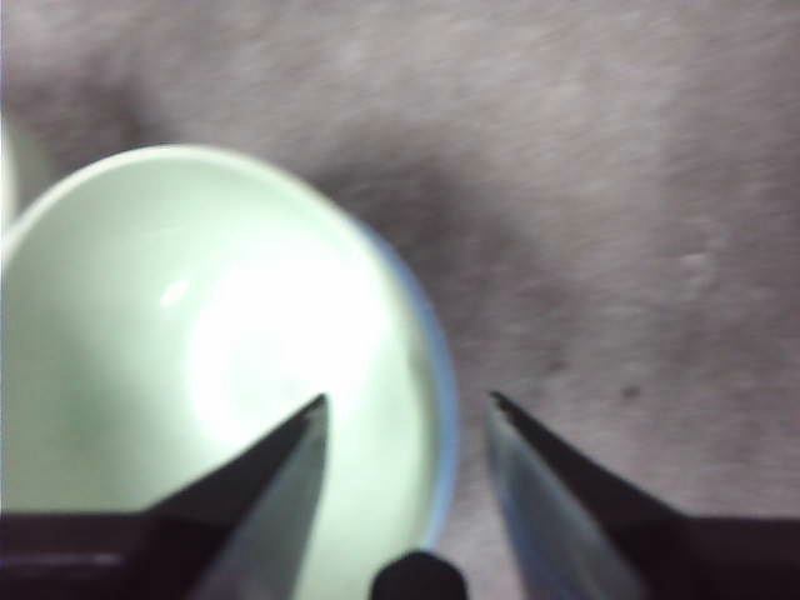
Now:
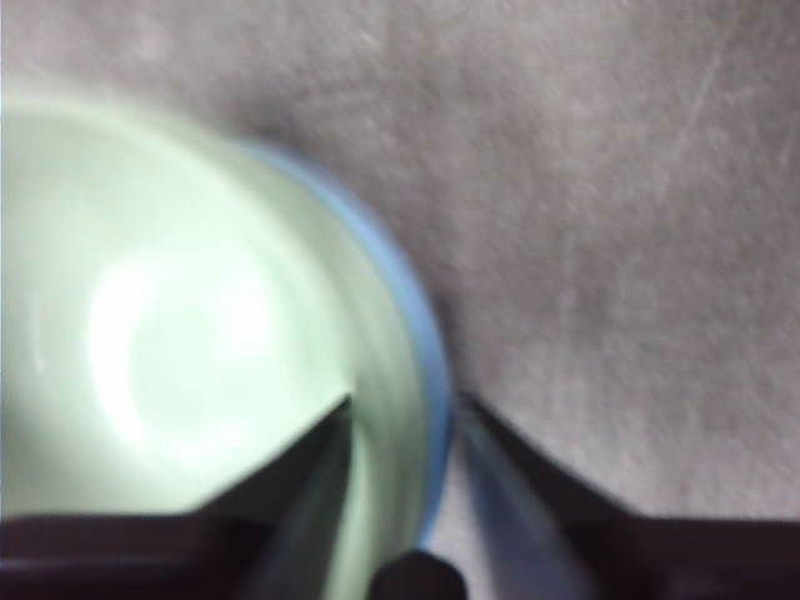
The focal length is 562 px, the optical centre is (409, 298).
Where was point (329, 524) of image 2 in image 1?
on the gripper
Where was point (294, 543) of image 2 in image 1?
on the gripper
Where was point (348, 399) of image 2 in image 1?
on the gripper
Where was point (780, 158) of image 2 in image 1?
out of view
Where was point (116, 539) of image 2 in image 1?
on the gripper
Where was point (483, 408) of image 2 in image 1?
on the gripper
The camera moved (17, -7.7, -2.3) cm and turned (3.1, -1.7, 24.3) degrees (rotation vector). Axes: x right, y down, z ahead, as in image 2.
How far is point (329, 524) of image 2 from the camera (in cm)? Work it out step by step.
Match in image 1: it moves with the camera, so can't triangulate
Estimated depth ≈ 9.8 cm
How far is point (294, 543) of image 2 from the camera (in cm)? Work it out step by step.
Match in image 1: it moves with the camera, so can't triangulate
Estimated depth ≈ 7.8 cm
